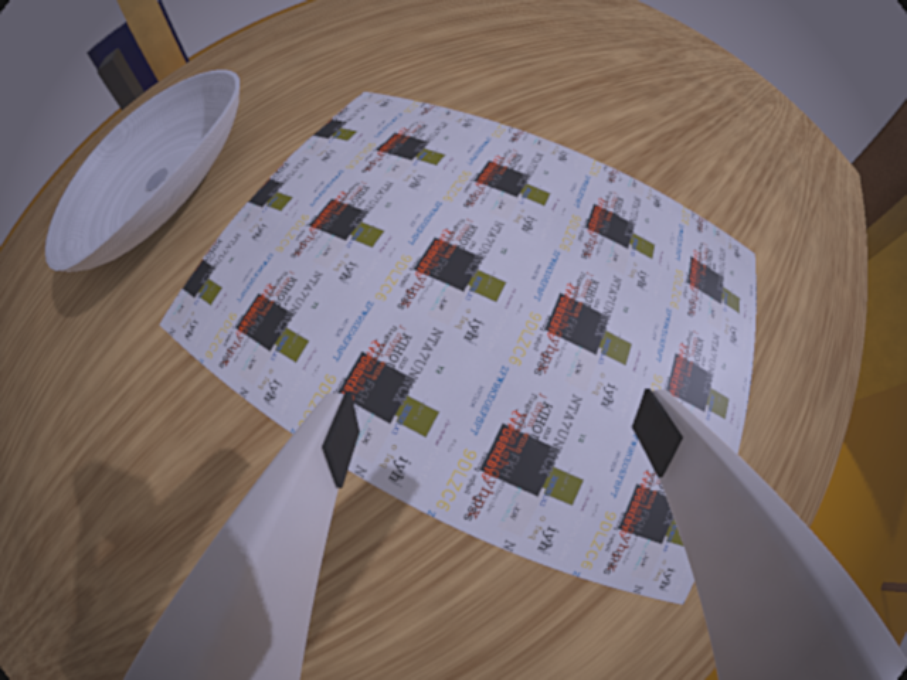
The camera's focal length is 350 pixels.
[request] For the fingers to point straight at the bowl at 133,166, how much horizontal and vertical travel is needed? I need it in cm. Use a full sentence.
[reply] To line the gripper up with the bowl, it should move 28.9cm to the left and 9.6cm up.
[request] Please state the horizontal and vertical adjustment that aligns the gripper's axis with the coin. I need it in cm. Use a full sentence.
[reply] To center the coin on the tool axis, the gripper moves 24.1cm to the left and 7.5cm up.
[request] lateral offset of the surface at 155,184 from the gripper fingers? I need it in cm. Use a full sentence.
[reply] The TCP must translate sideways to align with the surface at 155,184, by 23.8cm to the left.
[request] my fingertips and the sheet of paper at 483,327, less than 10cm apart?
[reply] Yep
